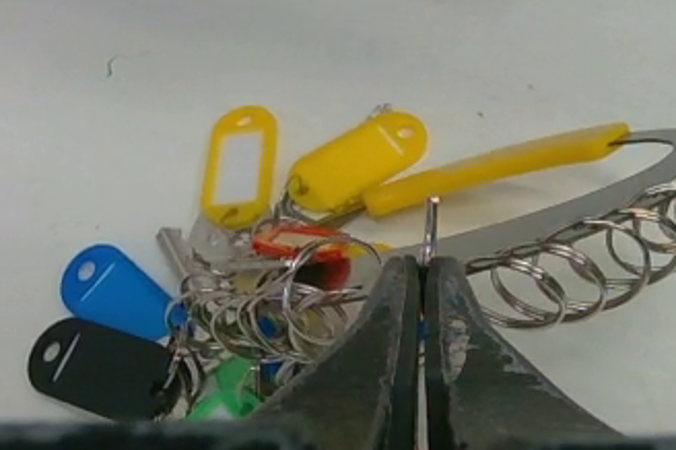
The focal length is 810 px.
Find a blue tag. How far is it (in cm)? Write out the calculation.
Position in the image: (106, 290)
Edge pixels: (108, 327), (129, 258)
Size in the image = sqrt((129 - 108)^2 + (327 - 258)^2) = 72 px
Real size ≈ 2.0 cm
Distance = focal length * real size / size in the image = 810 * 2.0 / 72 = 22.5 cm
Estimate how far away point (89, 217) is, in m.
0.252
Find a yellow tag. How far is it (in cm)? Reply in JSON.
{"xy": [244, 141], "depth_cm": 26.6}
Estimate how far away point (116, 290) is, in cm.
22.8
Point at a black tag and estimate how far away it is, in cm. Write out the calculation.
Position in the image: (87, 366)
Edge pixels: (91, 411), (118, 330)
Size in the image = sqrt((118 - 91)^2 + (411 - 330)^2) = 85 px
Real size ≈ 2.2 cm
Distance = focal length * real size / size in the image = 810 * 2.2 / 85 = 21.0 cm
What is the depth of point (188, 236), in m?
0.246
